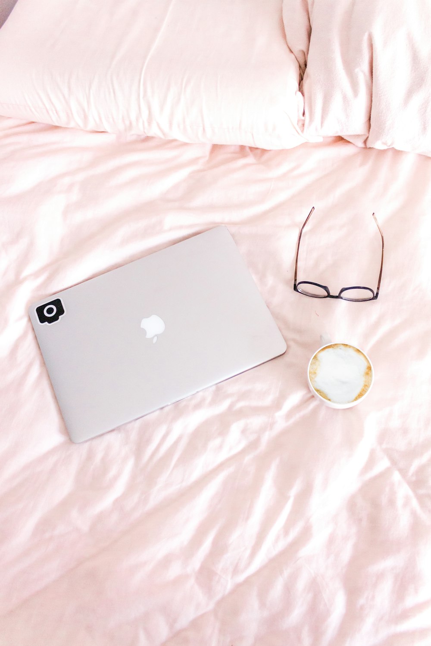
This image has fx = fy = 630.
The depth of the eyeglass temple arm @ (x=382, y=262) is 992 mm.
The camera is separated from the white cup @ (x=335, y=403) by 895 mm.
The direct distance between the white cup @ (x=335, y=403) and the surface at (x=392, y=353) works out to 126 mm.
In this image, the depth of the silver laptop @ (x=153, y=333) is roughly 978 mm.
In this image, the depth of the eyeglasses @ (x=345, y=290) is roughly 981 mm.
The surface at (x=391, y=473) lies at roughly 876 mm from the camera.
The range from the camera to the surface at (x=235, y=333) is 965 mm.
